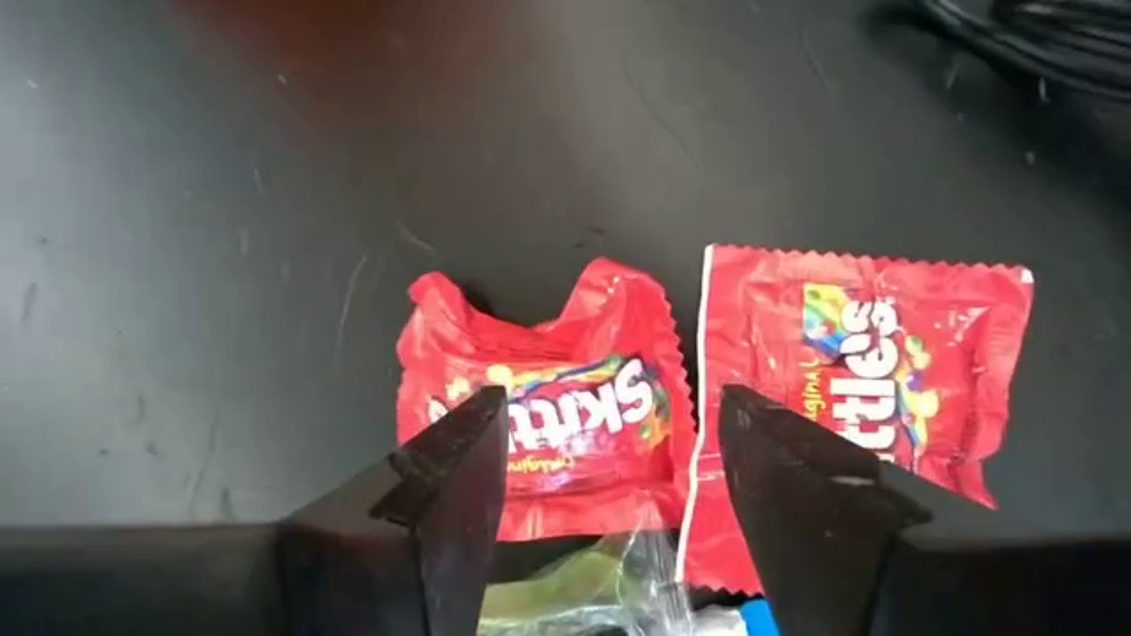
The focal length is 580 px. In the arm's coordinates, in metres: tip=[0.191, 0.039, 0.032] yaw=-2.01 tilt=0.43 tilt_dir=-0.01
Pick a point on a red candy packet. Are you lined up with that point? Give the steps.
Red candy packet: pixel (587, 368)
Going straight down, the gripper lands at: (630, 398)
Gap right in the image ≈ -0.010 m
Gap up in the image ≈ 0.006 m
Image right, in the arm's axes = (cos(yaw), sin(yaw)) = (cos(-2.01), sin(-2.01)) = (-0.425, -0.905)
Image up, in the arm's axes = (-sin(yaw), cos(yaw)) = (0.905, -0.425)
Move = gap right * image right + gap up * image up = -0.010 * (-0.425, -0.905) + 0.006 * (0.905, -0.425) = (0.010, 0.007) m
Goal = tip + move = (0.191, 0.039) + (0.010, 0.007) = (0.201, 0.046) m
Length of the move = sqrt(0.010^2 + 0.007^2) = 0.012 m
Lined up (within 0.02 m)? 0.012 < 0.02, so yes
